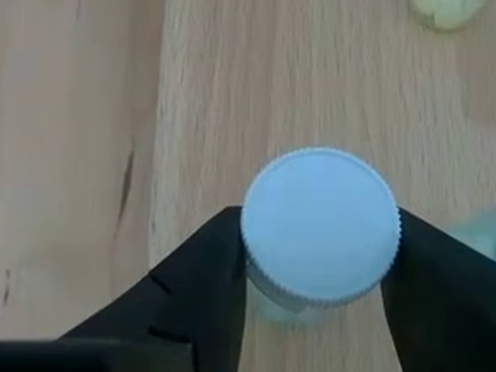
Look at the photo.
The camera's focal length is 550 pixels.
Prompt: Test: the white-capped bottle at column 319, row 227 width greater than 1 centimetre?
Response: yes

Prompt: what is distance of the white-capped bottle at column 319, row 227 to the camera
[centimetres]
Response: It's about 9.1 centimetres away.

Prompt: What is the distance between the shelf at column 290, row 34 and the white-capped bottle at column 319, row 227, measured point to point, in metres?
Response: About 0.094 metres.

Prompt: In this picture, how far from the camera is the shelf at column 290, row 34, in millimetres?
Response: 173 millimetres.

